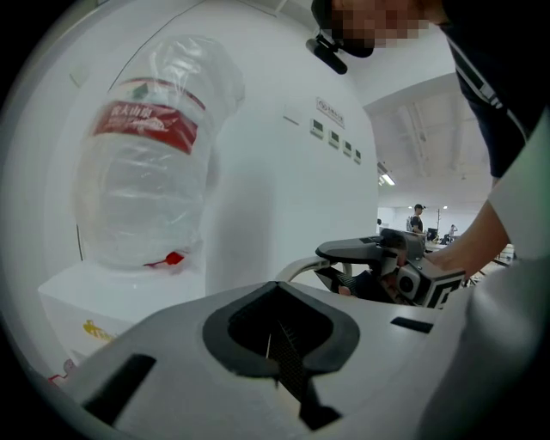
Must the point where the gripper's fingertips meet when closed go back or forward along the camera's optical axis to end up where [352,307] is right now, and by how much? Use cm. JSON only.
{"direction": "back", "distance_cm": 4.5}

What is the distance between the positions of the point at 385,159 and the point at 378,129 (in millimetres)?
1457

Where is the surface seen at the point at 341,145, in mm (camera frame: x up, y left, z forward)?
(432, -384, 641)

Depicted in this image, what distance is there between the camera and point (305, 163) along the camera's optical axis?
1.700ft

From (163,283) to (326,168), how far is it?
0.70m

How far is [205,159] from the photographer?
205mm

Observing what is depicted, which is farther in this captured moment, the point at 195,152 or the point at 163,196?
the point at 195,152

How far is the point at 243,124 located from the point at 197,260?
17.55 inches

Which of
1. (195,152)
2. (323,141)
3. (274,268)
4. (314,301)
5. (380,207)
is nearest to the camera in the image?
(314,301)

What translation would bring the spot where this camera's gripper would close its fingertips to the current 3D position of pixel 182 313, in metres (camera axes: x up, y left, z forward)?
(0.001, 0.060, -0.056)

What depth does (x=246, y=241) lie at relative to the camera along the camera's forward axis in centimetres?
41.5

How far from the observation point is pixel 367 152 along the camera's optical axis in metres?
0.81

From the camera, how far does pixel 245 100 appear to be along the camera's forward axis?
375 mm

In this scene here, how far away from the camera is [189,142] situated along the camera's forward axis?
0.16 metres

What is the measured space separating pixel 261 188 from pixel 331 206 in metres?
0.37

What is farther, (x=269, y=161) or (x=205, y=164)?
(x=269, y=161)

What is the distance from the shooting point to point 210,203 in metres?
0.36

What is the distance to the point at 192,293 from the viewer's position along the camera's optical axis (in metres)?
0.21

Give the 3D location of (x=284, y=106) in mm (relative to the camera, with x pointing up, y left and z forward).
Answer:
(495, -38, 454)

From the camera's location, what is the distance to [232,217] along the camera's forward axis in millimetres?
390

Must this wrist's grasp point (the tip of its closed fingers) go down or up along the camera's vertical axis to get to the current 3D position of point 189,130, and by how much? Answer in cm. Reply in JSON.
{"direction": "up", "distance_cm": 18.8}

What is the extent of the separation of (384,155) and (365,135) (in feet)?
12.34

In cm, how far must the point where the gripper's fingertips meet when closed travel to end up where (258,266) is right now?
35.3

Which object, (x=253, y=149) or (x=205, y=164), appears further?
(x=253, y=149)

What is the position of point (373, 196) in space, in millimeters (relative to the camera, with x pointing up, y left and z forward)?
(185, -759, 854)

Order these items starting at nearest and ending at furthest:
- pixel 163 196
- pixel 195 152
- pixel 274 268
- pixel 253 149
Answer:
pixel 163 196
pixel 195 152
pixel 253 149
pixel 274 268

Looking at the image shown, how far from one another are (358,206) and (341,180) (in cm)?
23.8
